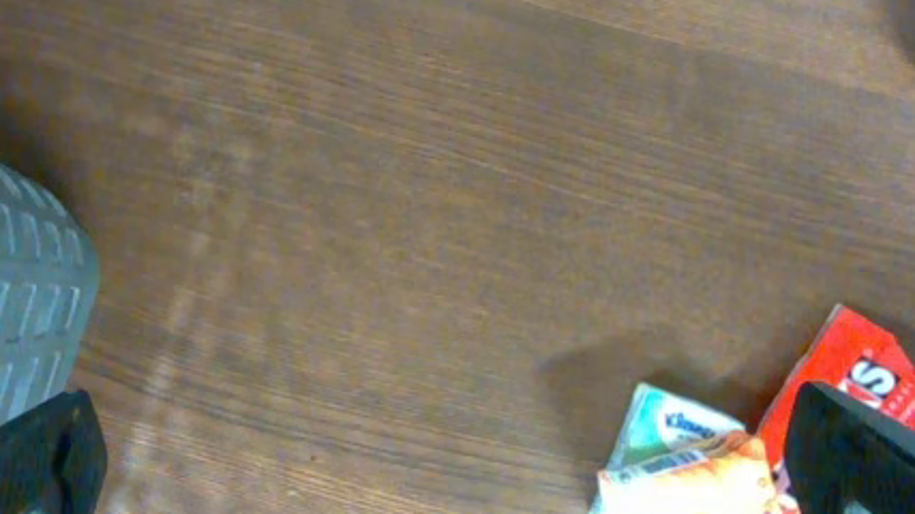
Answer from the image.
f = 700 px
axial distance tip to the red packet at pixel 856,358 (cm) = 21.7
sideways offset of the red packet at pixel 856,358 from fingertips (cm; positive means right) = +21.5
